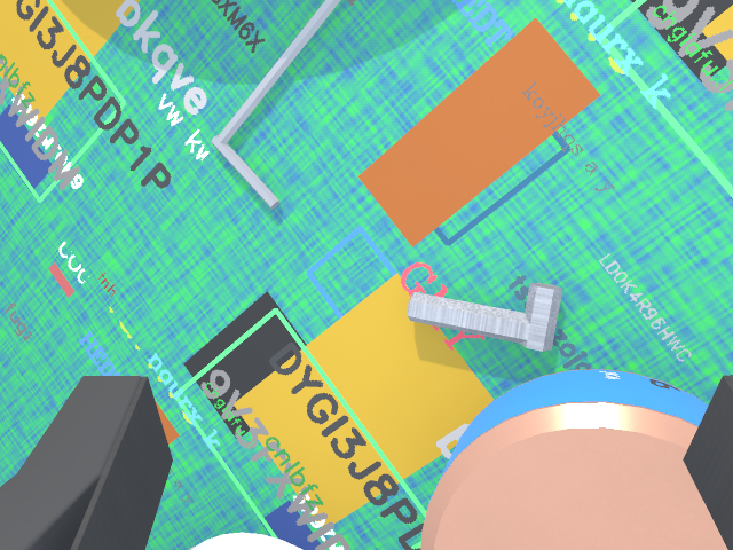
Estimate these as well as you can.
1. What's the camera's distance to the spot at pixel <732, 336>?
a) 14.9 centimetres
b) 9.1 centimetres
a
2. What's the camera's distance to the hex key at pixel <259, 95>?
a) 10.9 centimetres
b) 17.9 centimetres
b
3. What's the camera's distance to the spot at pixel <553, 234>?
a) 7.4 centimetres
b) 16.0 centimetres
b
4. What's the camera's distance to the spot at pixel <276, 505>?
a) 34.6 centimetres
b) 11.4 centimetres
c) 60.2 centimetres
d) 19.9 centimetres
d
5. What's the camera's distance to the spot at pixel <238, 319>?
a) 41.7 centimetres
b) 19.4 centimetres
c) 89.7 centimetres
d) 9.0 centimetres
b
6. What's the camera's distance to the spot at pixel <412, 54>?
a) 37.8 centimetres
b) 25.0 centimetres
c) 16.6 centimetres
c
